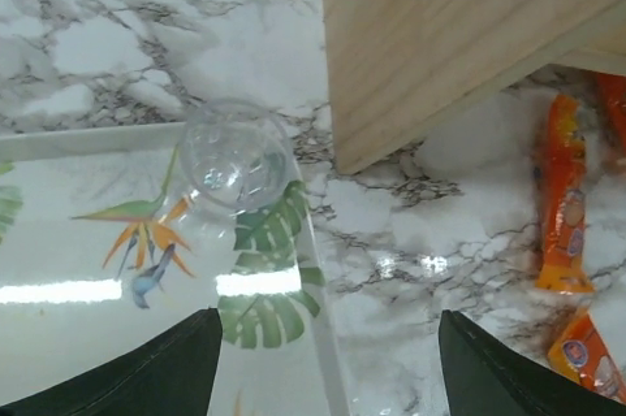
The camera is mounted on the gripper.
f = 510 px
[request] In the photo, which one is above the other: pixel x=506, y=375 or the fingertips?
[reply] The fingertips.
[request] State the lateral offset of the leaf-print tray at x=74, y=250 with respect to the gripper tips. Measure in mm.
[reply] 160mm left.
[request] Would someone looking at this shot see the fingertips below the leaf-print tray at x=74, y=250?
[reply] Yes.
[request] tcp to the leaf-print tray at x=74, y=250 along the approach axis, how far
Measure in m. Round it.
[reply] 0.12m.
